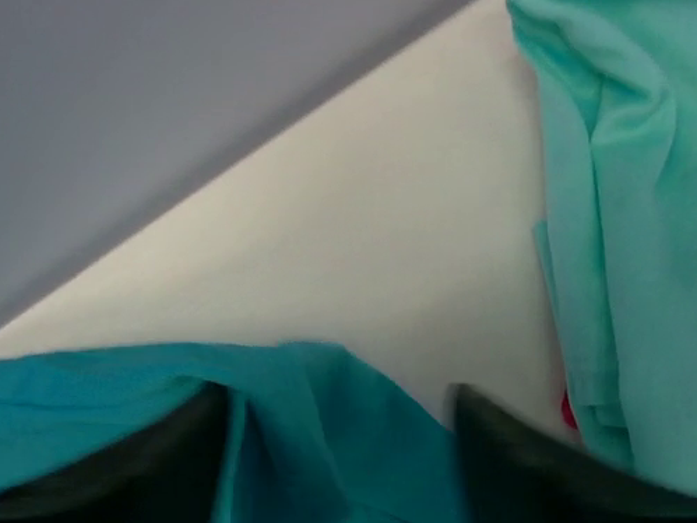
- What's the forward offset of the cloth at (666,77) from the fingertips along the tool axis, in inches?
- 3.8 inches
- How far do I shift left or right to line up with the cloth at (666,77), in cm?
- 11.1 centimeters right
